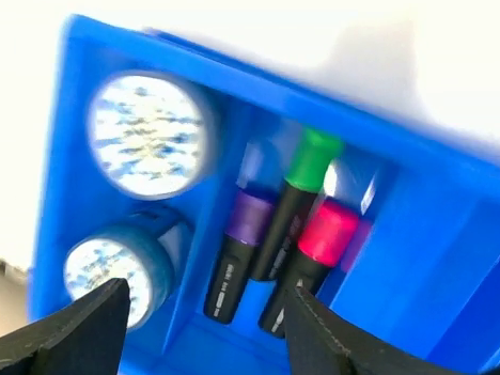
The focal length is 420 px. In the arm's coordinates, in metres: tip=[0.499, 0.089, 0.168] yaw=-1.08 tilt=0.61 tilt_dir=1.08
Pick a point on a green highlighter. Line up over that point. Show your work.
Green highlighter: at (317, 149)
Going straight down, the gripper lands at: (284, 204)
Gap right in the image ≈ 0.017 m
Gap up in the image ≈ 0.035 m
Image right, in the arm's axes = (cos(yaw), sin(yaw)) = (cos(-1.08), sin(-1.08)) = (0.471, -0.882)
Image up, in the arm's axes = (-sin(yaw), cos(yaw)) = (0.882, 0.471)
Move = gap right · image right + gap up · image up = 0.017 · (0.471, -0.882) + 0.035 · (0.882, 0.471) = (0.039, 0.001) m
Goal = tip + move = (0.499, 0.089) + (0.039, 0.001) = (0.538, 0.090) m
Length of the move = √(0.039² + 0.001²) = 0.039 m
Lined up before the move (within 0.02 m)? 0.039 ≥ 0.02, so no
